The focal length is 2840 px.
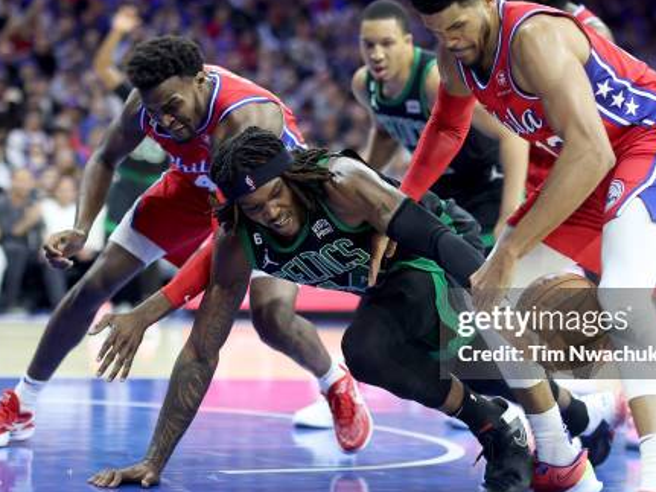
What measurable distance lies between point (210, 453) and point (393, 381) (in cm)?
203

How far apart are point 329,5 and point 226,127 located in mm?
32784

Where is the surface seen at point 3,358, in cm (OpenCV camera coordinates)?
(-225, 78, 1973)

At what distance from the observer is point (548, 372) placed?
11245mm

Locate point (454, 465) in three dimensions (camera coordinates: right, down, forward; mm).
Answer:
(552, 958, 12415)

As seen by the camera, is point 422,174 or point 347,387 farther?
point 347,387

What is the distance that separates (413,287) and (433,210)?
1.04 feet

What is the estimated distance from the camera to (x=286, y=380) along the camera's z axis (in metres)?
19.0

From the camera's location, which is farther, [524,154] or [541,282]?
[524,154]

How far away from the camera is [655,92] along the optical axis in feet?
32.1

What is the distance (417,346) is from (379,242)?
2.39 ft

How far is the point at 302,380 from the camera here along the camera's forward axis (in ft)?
62.7

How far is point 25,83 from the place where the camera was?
32.4 meters

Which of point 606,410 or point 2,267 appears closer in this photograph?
point 606,410

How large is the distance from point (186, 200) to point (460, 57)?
376 centimetres

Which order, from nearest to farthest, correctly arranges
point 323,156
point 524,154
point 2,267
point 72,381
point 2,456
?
point 323,156 < point 2,456 < point 524,154 < point 72,381 < point 2,267

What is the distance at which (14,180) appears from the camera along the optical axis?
91.7 ft

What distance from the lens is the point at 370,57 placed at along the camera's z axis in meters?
14.5

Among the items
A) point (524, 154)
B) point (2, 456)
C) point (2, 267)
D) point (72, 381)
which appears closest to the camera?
point (2, 456)

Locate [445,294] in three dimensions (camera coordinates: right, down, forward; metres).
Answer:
(0.46, 0.19, 11.21)

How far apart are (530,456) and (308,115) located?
27467 mm

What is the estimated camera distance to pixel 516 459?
10.9 m

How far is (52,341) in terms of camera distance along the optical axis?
1301cm
